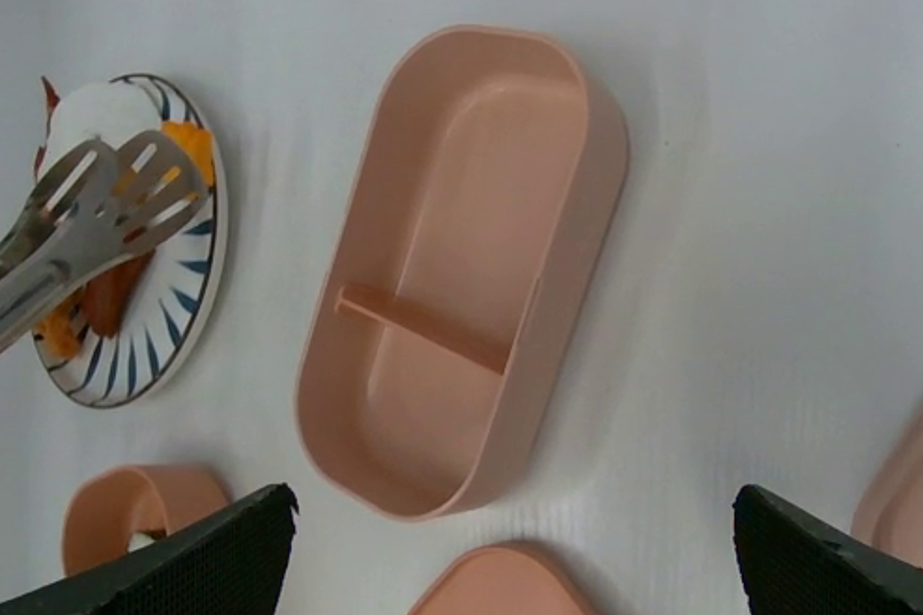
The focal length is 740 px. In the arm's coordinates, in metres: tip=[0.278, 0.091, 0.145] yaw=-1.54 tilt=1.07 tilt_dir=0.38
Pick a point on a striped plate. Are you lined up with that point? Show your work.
Striped plate: pixel (126, 367)
Spot straight below the gripper: (706, 486)
Offset right in the picture ≈ -0.353 m
Offset up in the picture ≈ 0.065 m
Picture right, in the arm's axes = (cos(yaw), sin(yaw)) = (cos(-1.54), sin(-1.54)) = (0.031, -1.000)
Picture up, in the arm's axes = (-sin(yaw), cos(yaw)) = (1.000, 0.031)
Move = offset right · picture right + offset up · picture up = -0.353 · (0.031, -1.000) + 0.065 · (1.000, 0.031) = (0.054, 0.355) m
Goal = tip + move = (0.278, 0.091) + (0.054, 0.355) = (0.332, 0.446) m
Length of the move = √(0.054² + 0.355²) = 0.359 m
Lined up (within 0.02 m)? 0.359 ≥ 0.02, so no
